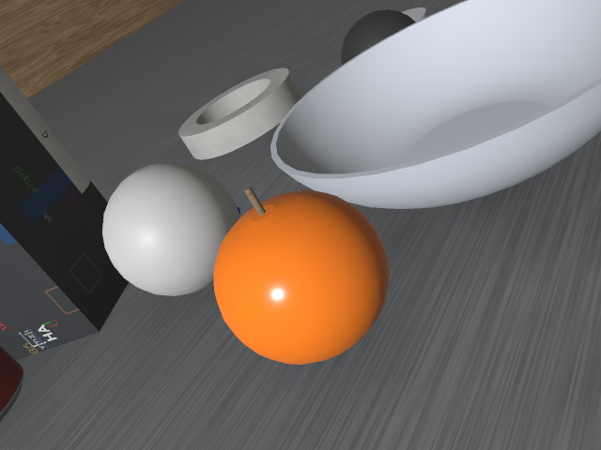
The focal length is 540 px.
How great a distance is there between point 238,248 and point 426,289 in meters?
0.072

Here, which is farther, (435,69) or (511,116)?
(435,69)

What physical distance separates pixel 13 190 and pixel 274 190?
144mm

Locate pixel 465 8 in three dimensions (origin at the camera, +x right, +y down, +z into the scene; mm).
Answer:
(92, -121, 303)

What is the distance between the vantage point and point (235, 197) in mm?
360

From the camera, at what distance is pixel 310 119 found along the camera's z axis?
29.6 cm

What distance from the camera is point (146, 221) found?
0.779 feet

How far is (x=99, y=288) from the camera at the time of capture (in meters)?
0.304

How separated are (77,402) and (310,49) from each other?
1.582 feet

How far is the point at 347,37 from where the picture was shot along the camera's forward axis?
34.7cm

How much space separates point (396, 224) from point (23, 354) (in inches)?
8.97

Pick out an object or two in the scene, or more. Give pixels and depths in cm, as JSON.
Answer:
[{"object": "bowl", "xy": [451, 105], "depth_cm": 30.1}]

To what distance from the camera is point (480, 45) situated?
0.301 meters

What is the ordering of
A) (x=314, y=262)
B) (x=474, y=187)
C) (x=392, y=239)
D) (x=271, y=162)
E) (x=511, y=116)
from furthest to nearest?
(x=271, y=162)
(x=511, y=116)
(x=392, y=239)
(x=474, y=187)
(x=314, y=262)

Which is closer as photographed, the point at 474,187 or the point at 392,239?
the point at 474,187

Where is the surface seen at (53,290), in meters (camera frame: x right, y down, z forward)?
(-0.128, 0.034, 0.280)

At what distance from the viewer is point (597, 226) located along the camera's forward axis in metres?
0.182

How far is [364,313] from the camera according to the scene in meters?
0.169
